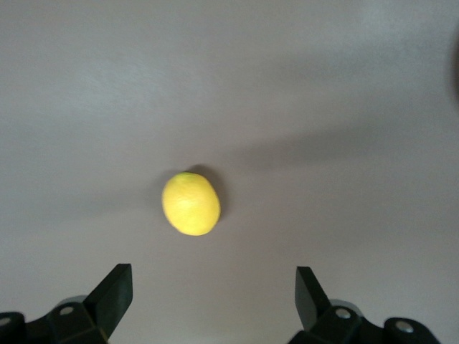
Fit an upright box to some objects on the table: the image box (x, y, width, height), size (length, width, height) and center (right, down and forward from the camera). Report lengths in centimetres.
yellow lemon: [162, 172, 58, 64], [7.6, 6.9, 5.8], [-4.7, 3.5, 36.1] cm

